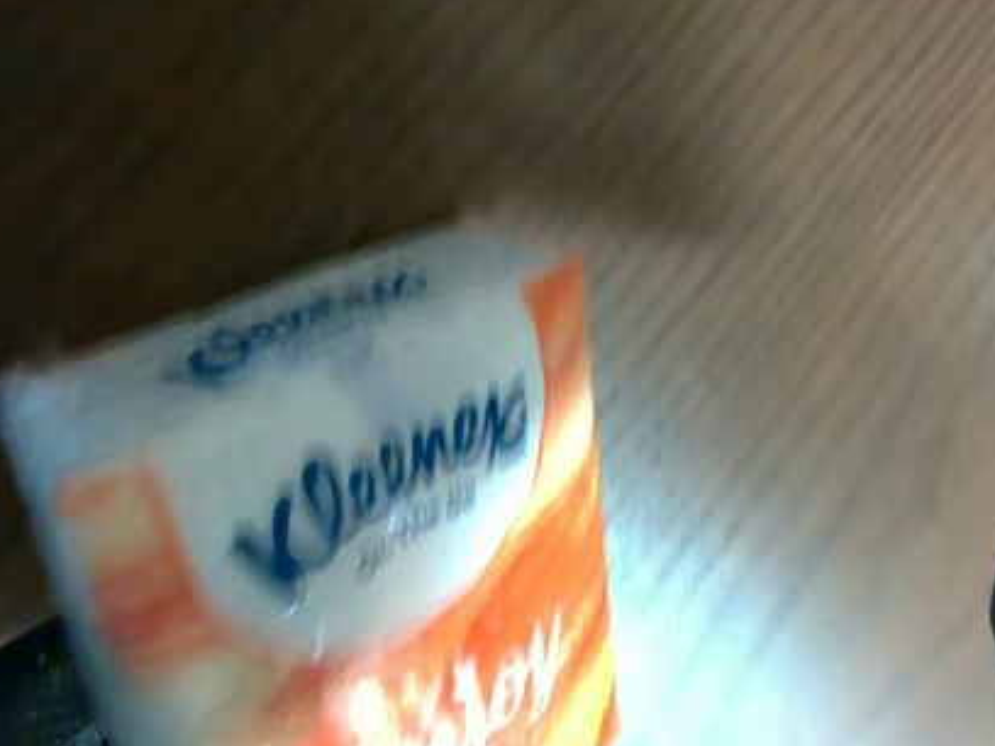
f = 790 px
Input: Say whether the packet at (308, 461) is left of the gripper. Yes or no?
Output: yes
